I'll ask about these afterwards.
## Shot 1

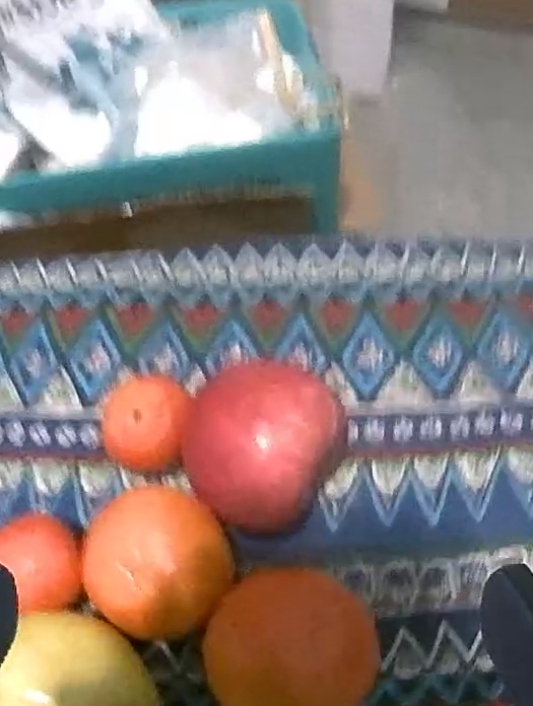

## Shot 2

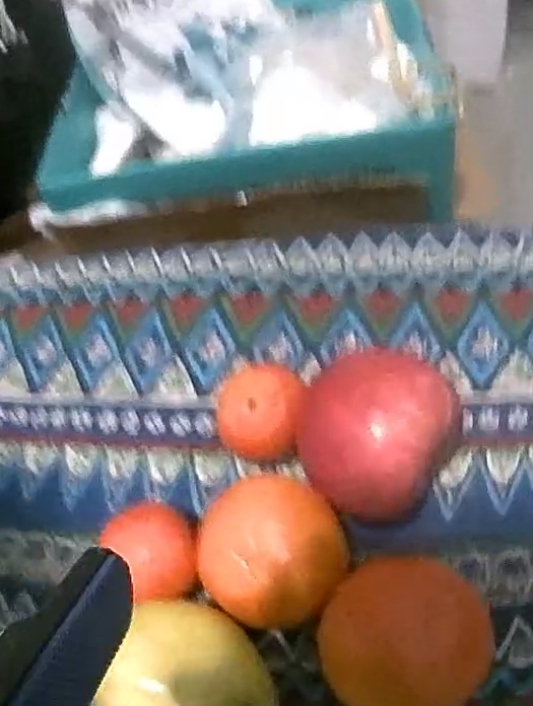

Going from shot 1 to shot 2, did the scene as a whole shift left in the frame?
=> No.
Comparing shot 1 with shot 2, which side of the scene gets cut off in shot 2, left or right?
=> Right.
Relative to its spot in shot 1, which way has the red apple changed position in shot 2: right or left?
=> Right.
